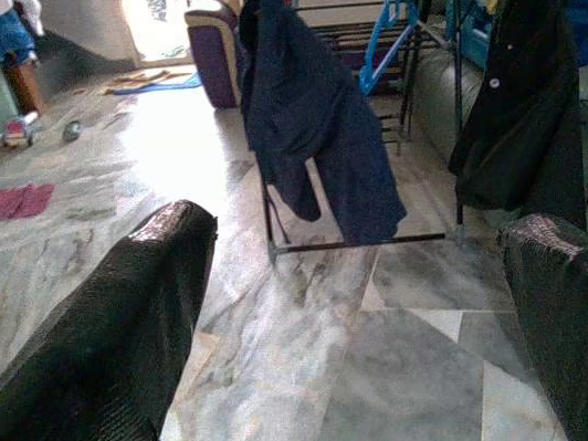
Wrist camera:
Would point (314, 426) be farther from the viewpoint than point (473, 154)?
yep
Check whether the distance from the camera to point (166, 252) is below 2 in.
nope
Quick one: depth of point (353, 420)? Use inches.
approx. 34 in
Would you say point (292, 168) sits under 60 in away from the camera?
yep
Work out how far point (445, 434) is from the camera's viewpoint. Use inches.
approx. 32 in
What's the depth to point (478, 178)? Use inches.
approx. 27 in
